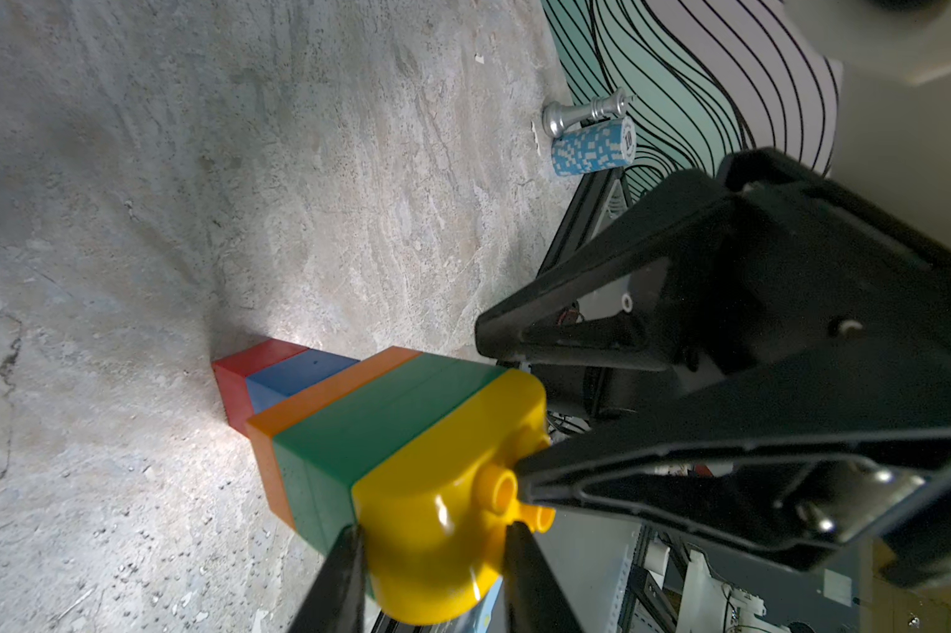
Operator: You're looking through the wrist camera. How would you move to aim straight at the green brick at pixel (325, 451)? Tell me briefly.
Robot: Approximately 2.7 centimetres left and 0.9 centimetres up.
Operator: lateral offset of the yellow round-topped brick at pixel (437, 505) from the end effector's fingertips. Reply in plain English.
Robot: Roughly 0.1 centimetres right for the yellow round-topped brick at pixel (437, 505).
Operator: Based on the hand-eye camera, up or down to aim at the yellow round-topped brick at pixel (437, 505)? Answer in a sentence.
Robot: I'd say up.
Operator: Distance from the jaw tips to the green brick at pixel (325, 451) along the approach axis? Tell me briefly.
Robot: Roughly 1.6 centimetres.
